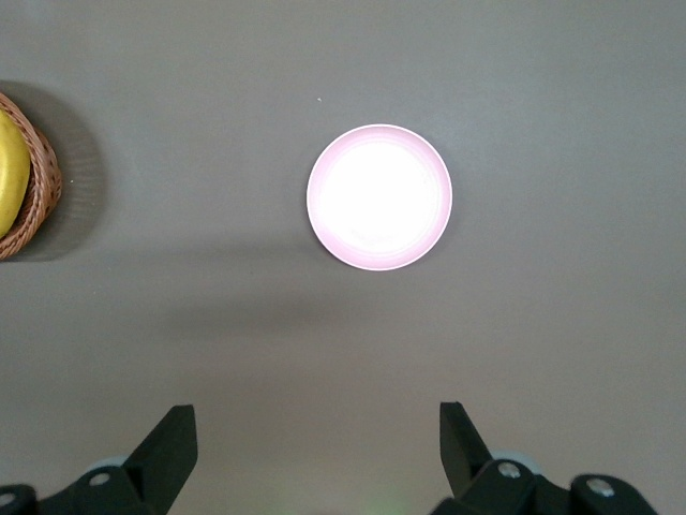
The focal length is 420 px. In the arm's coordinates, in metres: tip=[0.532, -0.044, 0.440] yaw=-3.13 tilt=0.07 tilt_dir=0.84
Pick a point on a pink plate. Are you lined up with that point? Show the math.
Pink plate: pixel (379, 196)
Where the gripper would land: (348, 251)
Error right in the image ≈ 0.043 m
Error up in the image ≈ 0.076 m
Image right, in the arm's axes = (cos(yaw), sin(yaw)) = (cos(-3.13), sin(-3.13)) = (-1.000, -0.012)
Image up, in the arm's axes = (-sin(yaw), cos(yaw)) = (0.012, -1.000)
Move = error right × image right + error up × image up = 0.043 × (-1.000, -0.012) + 0.076 × (0.012, -1.000) = (-0.042, -0.077) m
Goal = tip + move = (0.532, -0.044) + (-0.042, -0.077) = (0.490, -0.121) m
Distance to move = √((-0.042)² + (-0.077)²) = 0.088 m
Lined up (within 0.02 m)? 0.088 ≥ 0.02, so no
